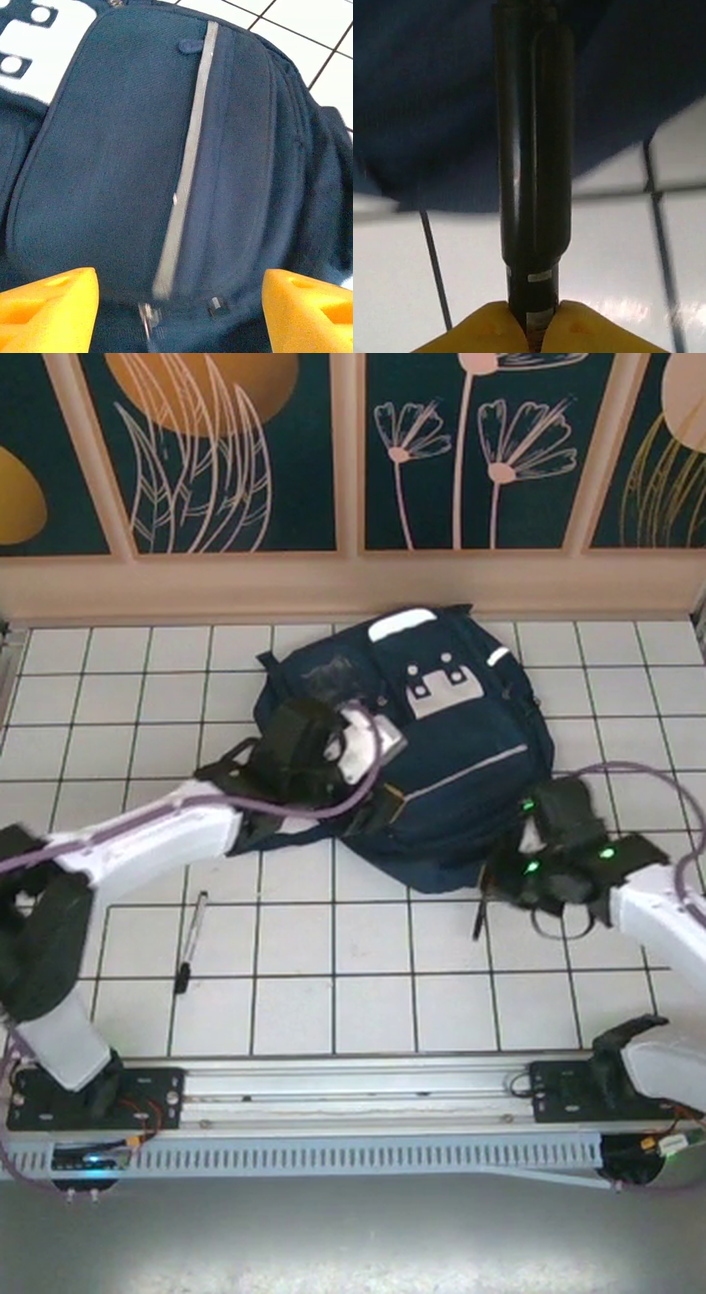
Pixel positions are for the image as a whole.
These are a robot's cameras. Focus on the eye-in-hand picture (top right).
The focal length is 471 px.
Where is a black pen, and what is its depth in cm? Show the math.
Position in the image: (532, 144)
Opposite edges: (499, 165), (570, 162)
Span in the image = √((570 - 499)² + (165 - 162)²) = 71 px
Actual span ≈ 1.2 cm
Distance from the camera = focal length × actual span / span in the image = 471 × 1.2 / 71 = 8.0 cm
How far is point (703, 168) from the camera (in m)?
0.145
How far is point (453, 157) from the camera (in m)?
0.184
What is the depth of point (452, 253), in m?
0.200
